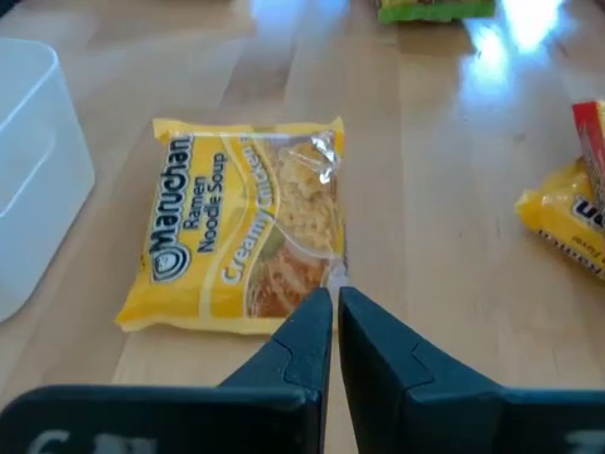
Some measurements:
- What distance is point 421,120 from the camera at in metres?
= 0.324
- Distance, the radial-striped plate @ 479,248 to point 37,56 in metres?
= radial-striped plate not visible
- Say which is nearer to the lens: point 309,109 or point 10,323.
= point 10,323
